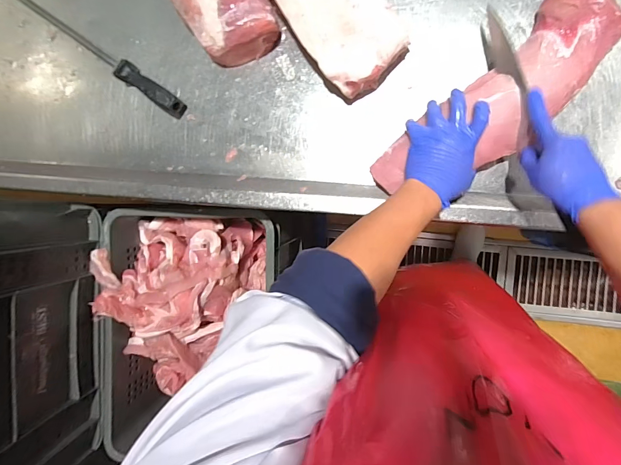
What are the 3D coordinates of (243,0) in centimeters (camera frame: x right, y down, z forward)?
(-10.2, -36.2, 50.7)

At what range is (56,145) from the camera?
25.16 inches

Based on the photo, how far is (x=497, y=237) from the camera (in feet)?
4.144

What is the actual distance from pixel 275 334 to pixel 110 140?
533 millimetres

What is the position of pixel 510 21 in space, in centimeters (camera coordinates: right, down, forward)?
(31.6, -33.3, 47.9)

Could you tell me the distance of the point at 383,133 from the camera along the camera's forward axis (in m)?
0.532

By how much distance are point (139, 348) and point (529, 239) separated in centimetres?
132.1

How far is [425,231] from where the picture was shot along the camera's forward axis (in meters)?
1.301

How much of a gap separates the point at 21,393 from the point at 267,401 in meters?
0.570

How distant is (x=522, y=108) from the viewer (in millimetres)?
436

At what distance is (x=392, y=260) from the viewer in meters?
0.373

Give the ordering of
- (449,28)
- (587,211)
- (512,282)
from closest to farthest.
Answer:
(587,211), (449,28), (512,282)

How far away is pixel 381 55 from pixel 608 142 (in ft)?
1.225

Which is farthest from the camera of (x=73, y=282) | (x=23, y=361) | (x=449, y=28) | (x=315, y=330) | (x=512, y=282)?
(x=512, y=282)

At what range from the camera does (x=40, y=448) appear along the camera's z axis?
2.089ft

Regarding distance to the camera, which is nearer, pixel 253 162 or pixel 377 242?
pixel 377 242

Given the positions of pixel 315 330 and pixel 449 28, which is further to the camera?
pixel 449 28

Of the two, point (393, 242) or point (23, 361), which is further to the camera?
point (23, 361)

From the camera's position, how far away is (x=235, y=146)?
57.7 centimetres

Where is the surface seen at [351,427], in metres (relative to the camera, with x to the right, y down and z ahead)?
(0.028, 0.124, 0.224)

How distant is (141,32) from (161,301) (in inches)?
19.43

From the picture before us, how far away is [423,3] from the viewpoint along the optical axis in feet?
1.640

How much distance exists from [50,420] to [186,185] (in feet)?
1.567
